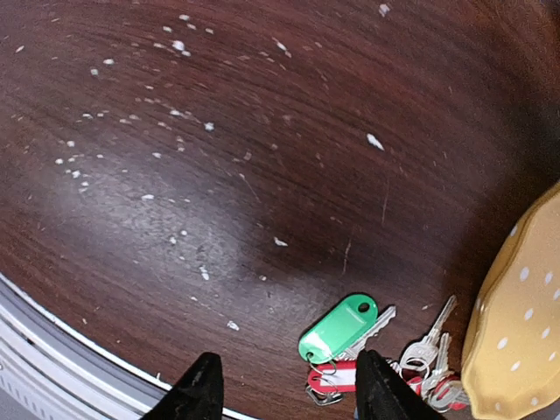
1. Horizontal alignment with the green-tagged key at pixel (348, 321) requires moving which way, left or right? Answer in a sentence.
To center on the green-tagged key at pixel (348, 321), the arm must translate right.
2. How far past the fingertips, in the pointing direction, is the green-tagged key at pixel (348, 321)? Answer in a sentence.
The forward distance from the fingertips along the gripper's axis to the green-tagged key at pixel (348, 321) is 1.8 inches.
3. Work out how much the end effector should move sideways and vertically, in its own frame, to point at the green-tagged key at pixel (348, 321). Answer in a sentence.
The sideways and vertical offset from the gripper's axis to the green-tagged key at pixel (348, 321) is 1.3 inches to the right and 1.0 inches down.
